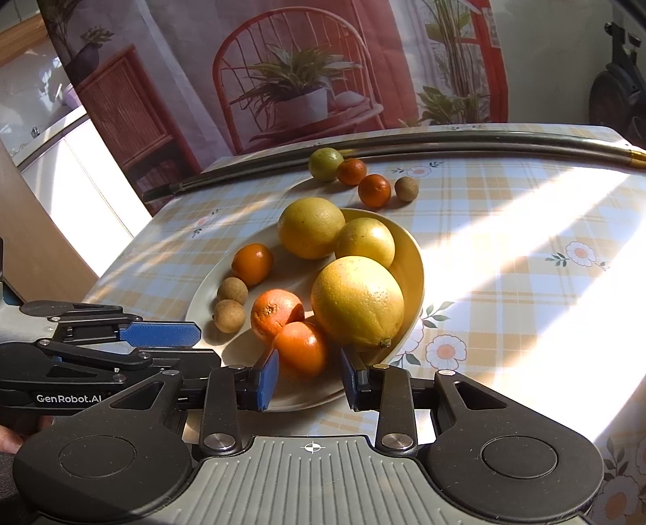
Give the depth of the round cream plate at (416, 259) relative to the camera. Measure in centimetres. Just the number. 20.6
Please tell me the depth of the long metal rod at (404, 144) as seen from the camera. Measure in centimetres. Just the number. 36.5
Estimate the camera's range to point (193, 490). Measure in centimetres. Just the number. 4.2
